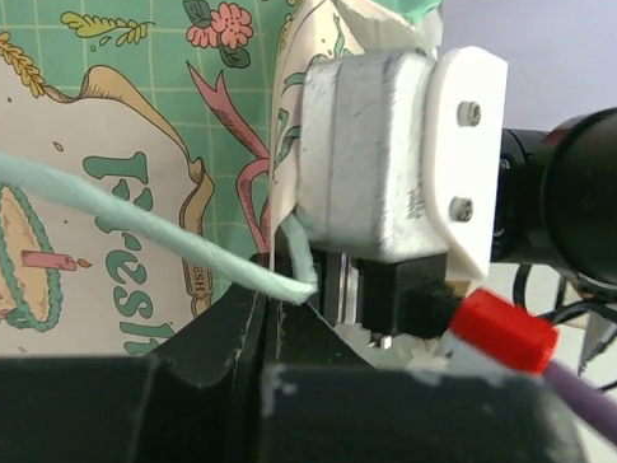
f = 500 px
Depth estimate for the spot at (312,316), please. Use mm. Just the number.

98

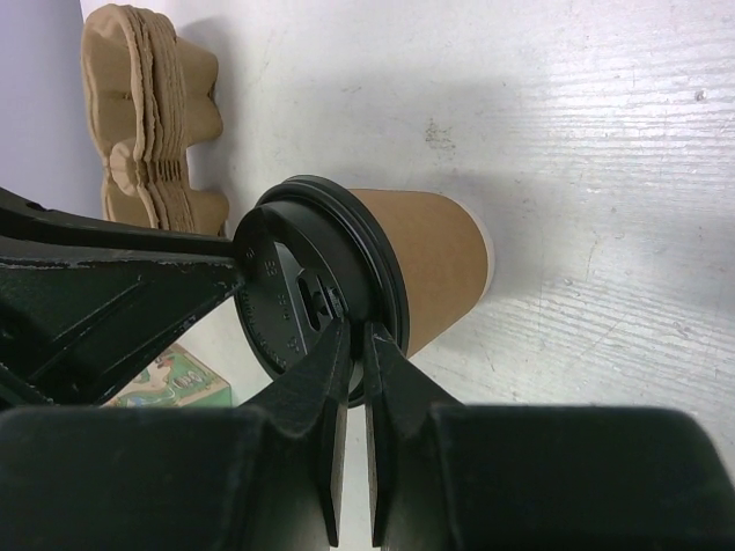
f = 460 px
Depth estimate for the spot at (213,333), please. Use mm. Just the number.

446

